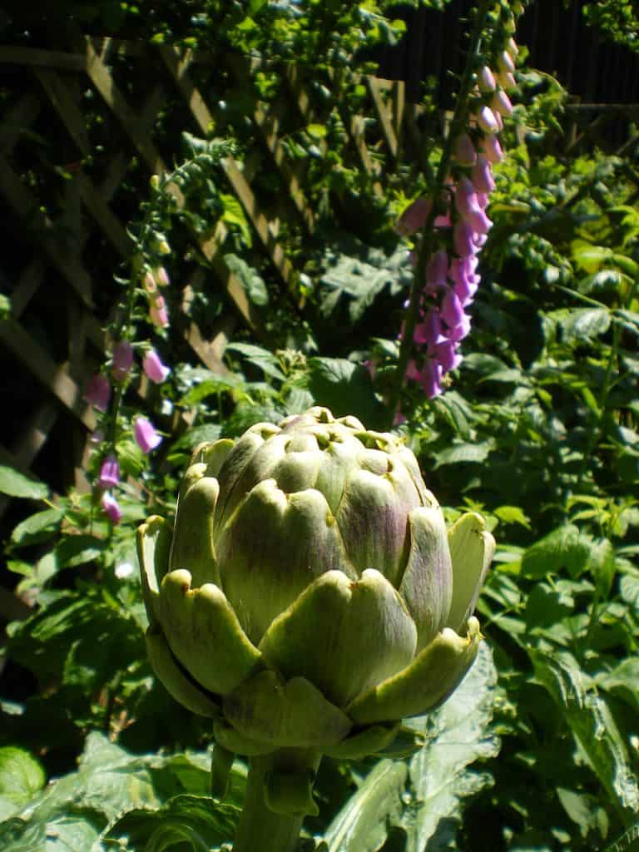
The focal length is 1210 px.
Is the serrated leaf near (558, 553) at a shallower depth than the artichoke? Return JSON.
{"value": false}

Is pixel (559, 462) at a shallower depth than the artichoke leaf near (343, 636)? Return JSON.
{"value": false}

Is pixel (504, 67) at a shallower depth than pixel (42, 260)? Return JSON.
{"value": true}

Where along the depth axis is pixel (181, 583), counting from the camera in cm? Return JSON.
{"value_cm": 36.0}

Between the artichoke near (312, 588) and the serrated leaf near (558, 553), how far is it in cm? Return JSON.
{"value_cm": 30.6}

